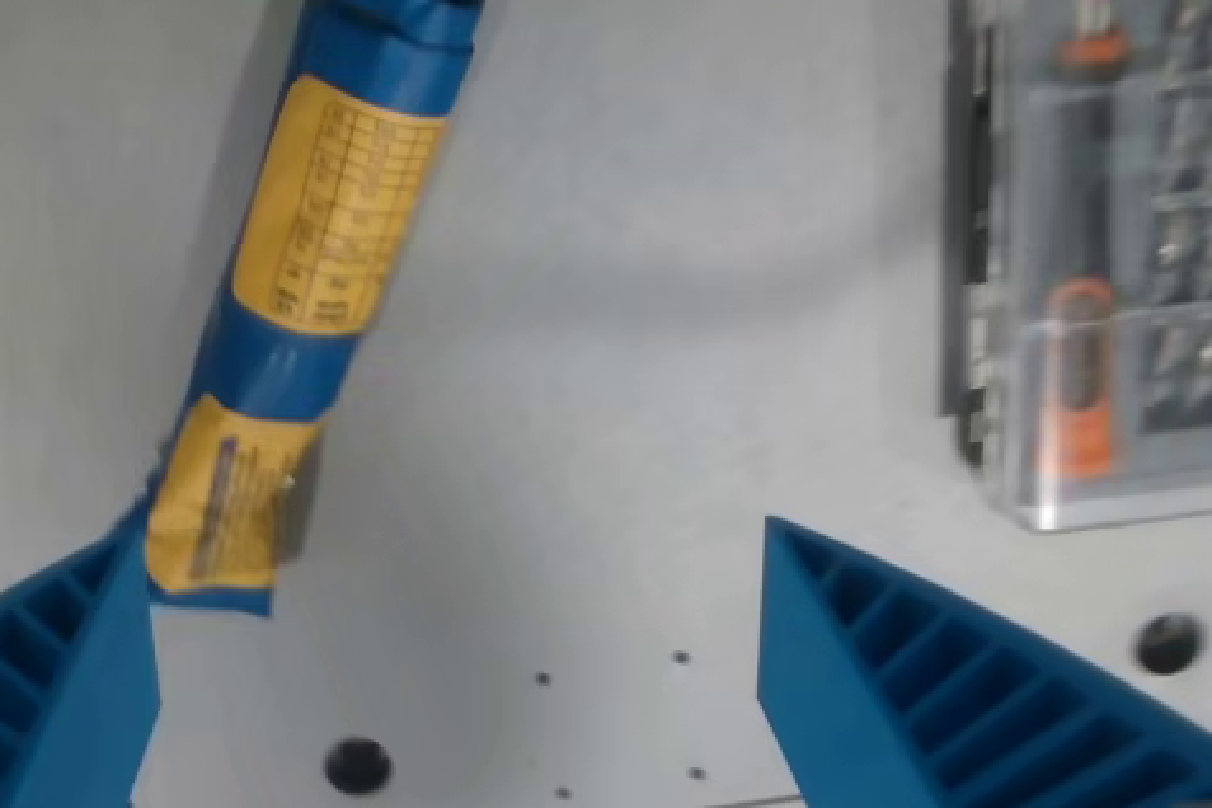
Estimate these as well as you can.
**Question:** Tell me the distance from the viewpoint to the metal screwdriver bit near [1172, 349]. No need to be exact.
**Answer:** Its depth is about 35 cm.

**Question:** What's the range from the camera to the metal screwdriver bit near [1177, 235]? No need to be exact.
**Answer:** 33 cm.

